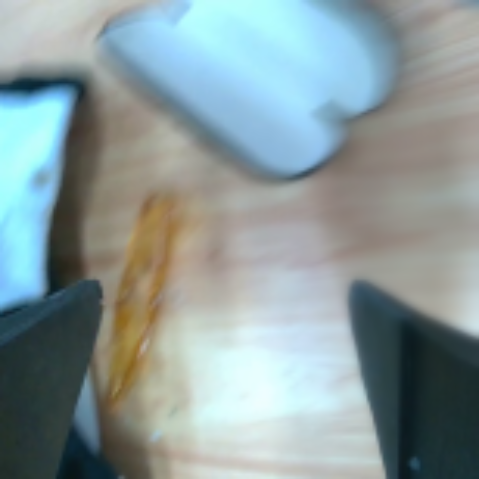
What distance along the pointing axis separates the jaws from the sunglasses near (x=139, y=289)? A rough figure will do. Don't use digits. Eighty-six millimetres.
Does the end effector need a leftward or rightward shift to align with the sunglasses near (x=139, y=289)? Left.
